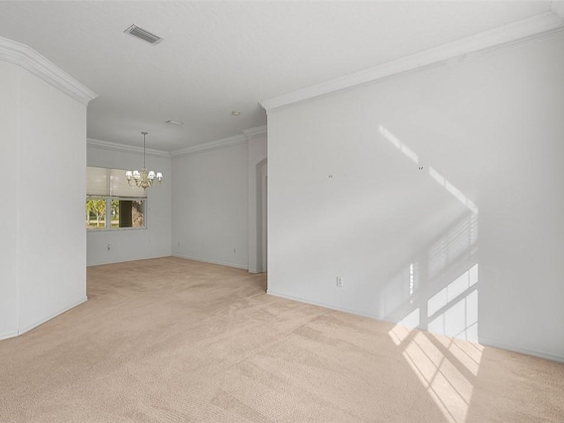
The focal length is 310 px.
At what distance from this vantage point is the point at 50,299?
12.3 ft

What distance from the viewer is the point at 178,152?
8.47 metres

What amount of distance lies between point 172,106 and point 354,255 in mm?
3671

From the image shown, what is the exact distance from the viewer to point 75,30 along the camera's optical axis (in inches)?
114

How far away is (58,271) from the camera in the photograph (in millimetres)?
3910

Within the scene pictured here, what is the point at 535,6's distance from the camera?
2.50 m

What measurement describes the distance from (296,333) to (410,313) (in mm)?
1294

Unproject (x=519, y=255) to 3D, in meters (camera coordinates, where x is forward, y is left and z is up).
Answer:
(2.76, -2.17, -0.40)

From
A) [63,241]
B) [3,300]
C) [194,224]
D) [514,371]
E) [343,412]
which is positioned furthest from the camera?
[194,224]

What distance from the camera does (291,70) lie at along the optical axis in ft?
12.1

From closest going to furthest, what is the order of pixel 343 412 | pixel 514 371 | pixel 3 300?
1. pixel 343 412
2. pixel 514 371
3. pixel 3 300

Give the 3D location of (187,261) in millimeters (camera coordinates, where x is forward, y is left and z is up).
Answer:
(7910, 2402, -1272)

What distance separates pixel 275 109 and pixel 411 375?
12.4ft

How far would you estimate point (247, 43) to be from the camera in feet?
10.2

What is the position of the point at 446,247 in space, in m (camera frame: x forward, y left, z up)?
(3.14, -1.70, -0.37)

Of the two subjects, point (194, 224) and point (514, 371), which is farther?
point (194, 224)

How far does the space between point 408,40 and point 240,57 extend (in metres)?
1.74

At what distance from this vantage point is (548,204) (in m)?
2.65

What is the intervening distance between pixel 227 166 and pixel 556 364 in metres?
6.51

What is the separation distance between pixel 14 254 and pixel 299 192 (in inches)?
130

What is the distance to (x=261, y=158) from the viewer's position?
20.9 feet

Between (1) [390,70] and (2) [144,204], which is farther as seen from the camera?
(2) [144,204]

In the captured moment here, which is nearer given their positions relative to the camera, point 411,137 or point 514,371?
point 514,371
